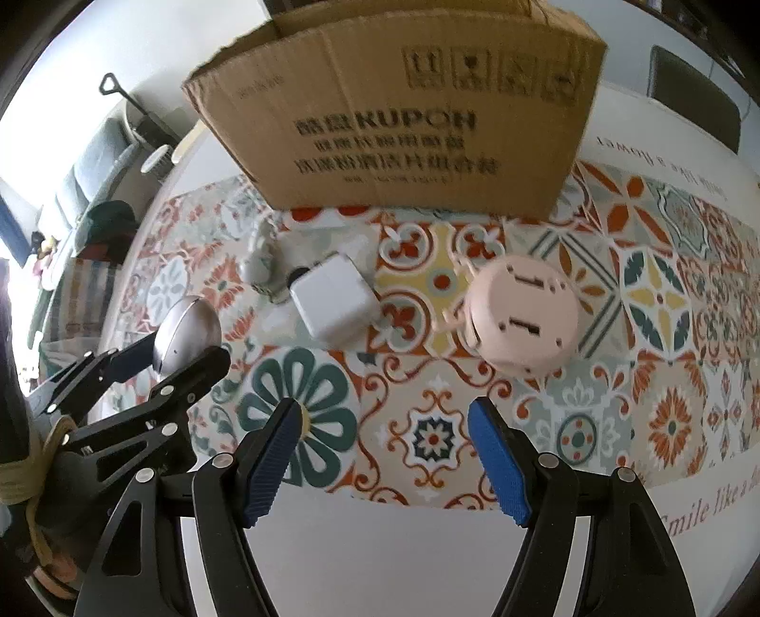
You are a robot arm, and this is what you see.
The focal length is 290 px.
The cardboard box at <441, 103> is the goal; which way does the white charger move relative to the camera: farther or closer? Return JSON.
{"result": "closer"}

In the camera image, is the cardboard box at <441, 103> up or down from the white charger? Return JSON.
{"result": "up"}

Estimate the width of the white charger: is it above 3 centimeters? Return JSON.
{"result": true}

